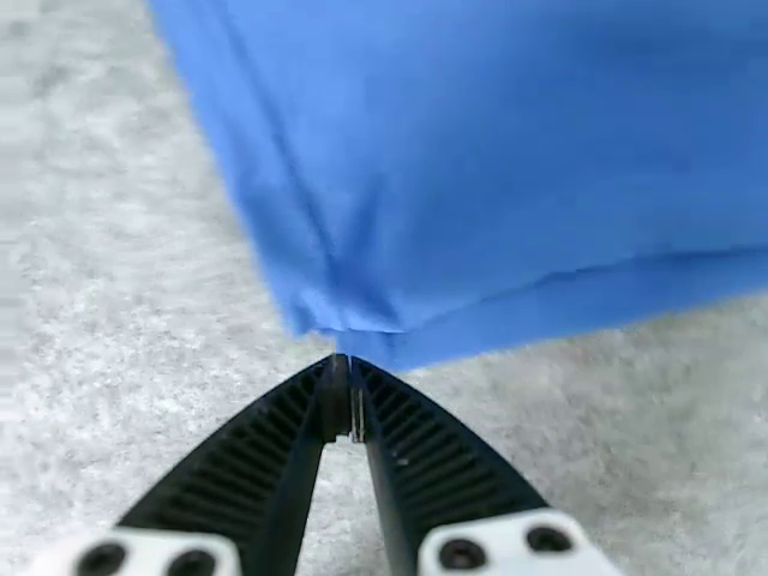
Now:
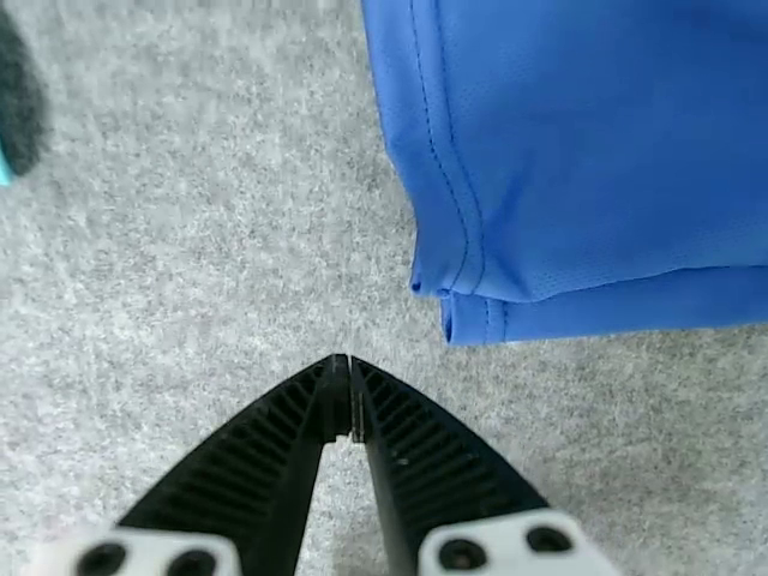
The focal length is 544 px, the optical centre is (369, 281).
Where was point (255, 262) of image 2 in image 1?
[147, 327]
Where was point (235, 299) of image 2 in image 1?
[138, 366]
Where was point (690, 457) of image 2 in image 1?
[636, 468]
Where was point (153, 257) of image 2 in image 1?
[49, 336]
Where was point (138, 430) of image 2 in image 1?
[72, 507]
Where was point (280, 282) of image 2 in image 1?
[175, 343]
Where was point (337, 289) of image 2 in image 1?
[234, 342]
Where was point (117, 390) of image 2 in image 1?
[44, 470]
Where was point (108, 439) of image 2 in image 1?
[47, 520]
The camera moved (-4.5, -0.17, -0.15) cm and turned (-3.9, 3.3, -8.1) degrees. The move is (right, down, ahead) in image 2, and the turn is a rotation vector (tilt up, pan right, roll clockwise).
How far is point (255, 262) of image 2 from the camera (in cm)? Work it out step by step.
Same point in image 1: (147, 327)
Lens distortion: small
Without the rotation = (147, 327) rotated by (3.9, -3.3, 8.1) degrees = (108, 256)
Parallax in x = 108 - 255 = -147 px
Pixels from centre = 108 - 369 = -261 px
Depth = (focal length · move right - pixels from centre · move ahead) / parallax = (544 · (-4.5) - (-261) · (-0.15)) / (-147) = (-2448 - 39.15) / (-147) = -2487.15 / (-147) = 16.9 cm
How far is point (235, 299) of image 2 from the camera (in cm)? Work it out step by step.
Same point in image 1: (138, 366)
Lens distortion: small
Without the rotation = (138, 366) rotated by (3.9, -3.3, 8.1) degrees = (94, 294)
Parallax in x = 94 - 235 = -141 px
Pixels from centre = 94 - 369 = -275 px
Depth = (focal length · move right - pixels from centre · move ahead) / parallax = (544 · (-4.5) - (-275) · (-0.15)) / (-141) = (-2448 - 41.25) / (-141) = -2489.25 / (-141) = 17.7 cm
